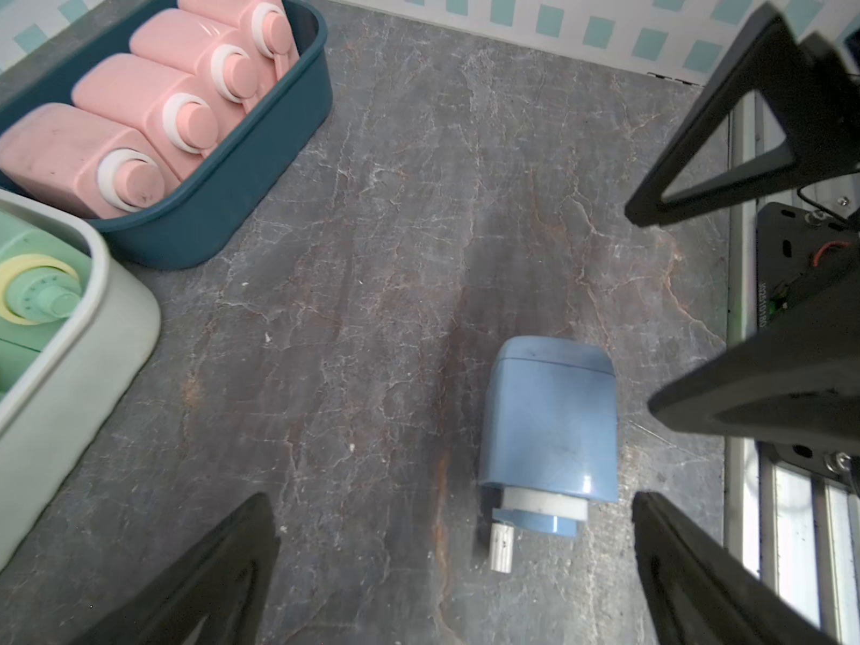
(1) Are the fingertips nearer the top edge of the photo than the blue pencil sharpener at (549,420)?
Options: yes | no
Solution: no
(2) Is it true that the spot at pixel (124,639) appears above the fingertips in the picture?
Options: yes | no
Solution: no
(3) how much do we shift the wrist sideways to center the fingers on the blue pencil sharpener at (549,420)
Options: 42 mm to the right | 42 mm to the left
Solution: 42 mm to the right
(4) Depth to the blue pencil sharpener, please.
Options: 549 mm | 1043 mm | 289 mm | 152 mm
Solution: 152 mm
